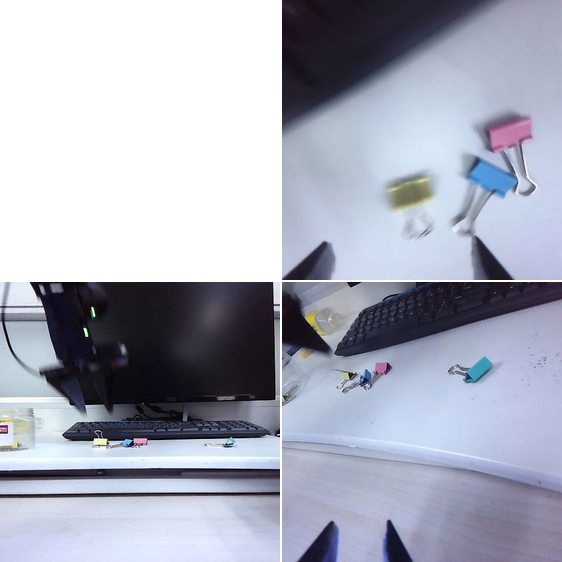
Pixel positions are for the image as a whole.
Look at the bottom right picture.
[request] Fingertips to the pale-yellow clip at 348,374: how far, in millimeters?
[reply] 344 millimeters
